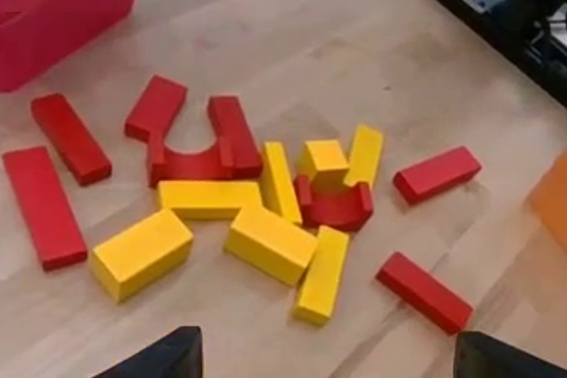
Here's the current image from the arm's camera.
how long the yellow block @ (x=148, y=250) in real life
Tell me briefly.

I'd put the yellow block @ (x=148, y=250) at 0.066 m.

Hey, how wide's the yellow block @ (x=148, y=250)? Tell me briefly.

Around 0.036 m, I'd say.

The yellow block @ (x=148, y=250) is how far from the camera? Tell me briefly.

I'd say 0.348 m.

